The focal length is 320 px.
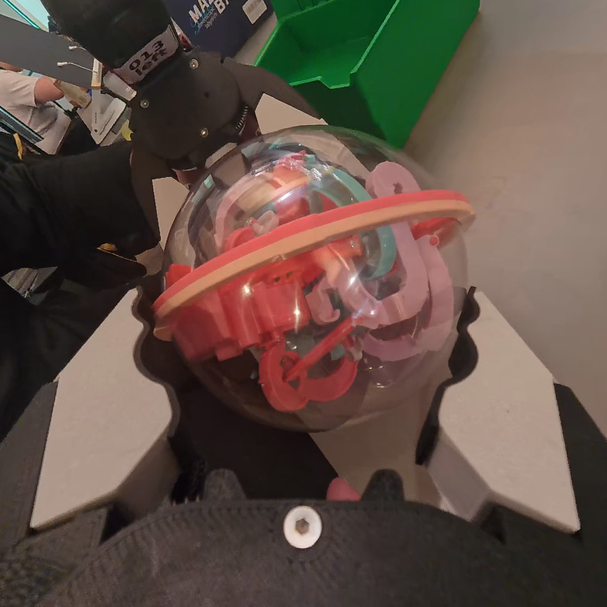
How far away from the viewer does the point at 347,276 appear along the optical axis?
11.0cm

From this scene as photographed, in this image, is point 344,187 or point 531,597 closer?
point 531,597

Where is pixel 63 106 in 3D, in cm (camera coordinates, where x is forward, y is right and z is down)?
(197.9, -147.2, -121.0)

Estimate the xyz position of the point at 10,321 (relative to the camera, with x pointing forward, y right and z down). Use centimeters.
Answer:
(32.9, -30.0, 1.8)

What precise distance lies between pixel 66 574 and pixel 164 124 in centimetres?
23.0

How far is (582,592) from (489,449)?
0.075 ft

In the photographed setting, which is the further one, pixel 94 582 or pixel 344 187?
pixel 344 187

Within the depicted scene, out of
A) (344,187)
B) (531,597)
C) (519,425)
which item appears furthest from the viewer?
(344,187)

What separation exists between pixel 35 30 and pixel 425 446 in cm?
165.2

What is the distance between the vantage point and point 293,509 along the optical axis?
5.1 cm

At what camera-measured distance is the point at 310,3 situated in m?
0.417

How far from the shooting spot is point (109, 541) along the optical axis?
47 millimetres

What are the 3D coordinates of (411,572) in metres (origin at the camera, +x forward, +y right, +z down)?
(0.044, 0.015, 0.038)

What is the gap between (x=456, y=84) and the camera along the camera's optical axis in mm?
306

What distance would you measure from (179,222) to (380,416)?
0.184m

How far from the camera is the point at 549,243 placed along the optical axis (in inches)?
8.27

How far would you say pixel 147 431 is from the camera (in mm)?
68

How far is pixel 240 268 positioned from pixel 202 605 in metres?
0.078

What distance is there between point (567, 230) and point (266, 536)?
25.4cm

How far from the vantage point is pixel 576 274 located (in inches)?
7.66

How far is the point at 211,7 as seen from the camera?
0.592m

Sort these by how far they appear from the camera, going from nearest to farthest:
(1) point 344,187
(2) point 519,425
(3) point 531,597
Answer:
(3) point 531,597, (2) point 519,425, (1) point 344,187
